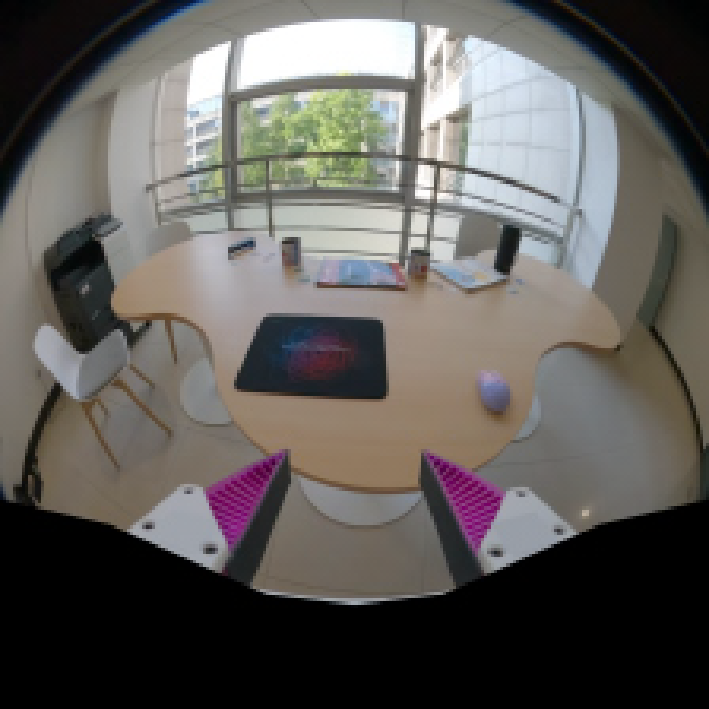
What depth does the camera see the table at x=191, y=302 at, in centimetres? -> about 73.3 centimetres
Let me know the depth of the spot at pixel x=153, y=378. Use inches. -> about 56.5 inches
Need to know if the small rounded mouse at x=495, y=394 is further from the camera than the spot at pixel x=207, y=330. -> no
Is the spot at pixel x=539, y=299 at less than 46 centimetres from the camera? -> no
